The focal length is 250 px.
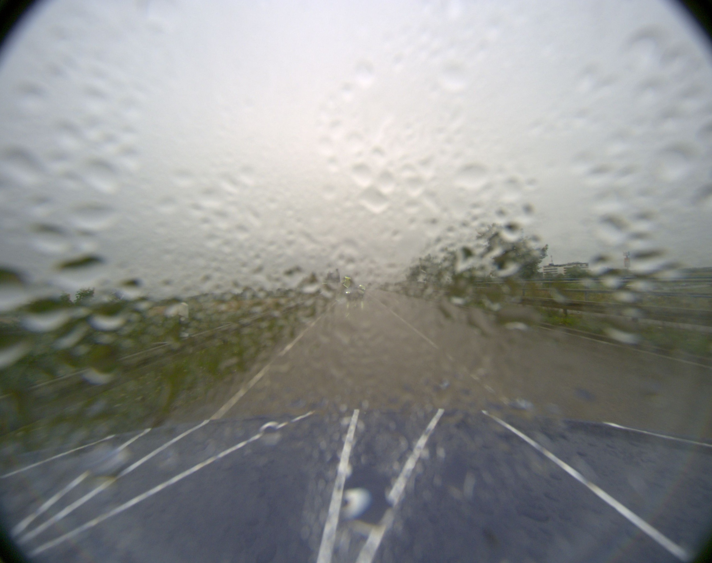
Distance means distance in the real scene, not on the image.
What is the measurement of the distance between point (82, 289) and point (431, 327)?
1269cm

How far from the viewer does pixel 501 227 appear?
67.7 feet

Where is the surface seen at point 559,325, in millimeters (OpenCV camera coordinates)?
(5950, 1220, 7352)

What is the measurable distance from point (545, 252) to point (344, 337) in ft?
62.6

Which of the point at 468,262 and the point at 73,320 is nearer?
the point at 73,320

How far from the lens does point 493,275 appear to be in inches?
880

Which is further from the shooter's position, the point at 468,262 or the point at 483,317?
the point at 468,262

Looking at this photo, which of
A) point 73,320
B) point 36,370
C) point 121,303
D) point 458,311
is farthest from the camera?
point 458,311

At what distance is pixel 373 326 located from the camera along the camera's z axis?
9360mm

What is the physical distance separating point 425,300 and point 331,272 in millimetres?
40923

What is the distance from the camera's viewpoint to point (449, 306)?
15.5m

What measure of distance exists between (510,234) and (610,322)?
49.9ft

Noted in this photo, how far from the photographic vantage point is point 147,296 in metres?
10.0

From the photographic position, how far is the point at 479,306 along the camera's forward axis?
1234 cm

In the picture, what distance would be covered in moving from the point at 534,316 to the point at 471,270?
2069 cm

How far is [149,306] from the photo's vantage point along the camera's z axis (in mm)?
9597

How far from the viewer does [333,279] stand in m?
59.9

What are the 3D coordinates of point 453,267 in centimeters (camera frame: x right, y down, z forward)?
(1254, -223, 3270)

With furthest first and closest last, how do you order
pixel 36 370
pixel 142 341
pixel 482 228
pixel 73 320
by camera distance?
pixel 482 228 → pixel 73 320 → pixel 142 341 → pixel 36 370

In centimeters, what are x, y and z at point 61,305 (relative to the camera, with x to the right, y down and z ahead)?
(-932, 67, 788)

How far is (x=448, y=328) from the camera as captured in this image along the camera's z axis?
866 cm

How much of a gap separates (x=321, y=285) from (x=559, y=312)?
197 ft

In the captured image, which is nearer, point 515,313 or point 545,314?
point 545,314
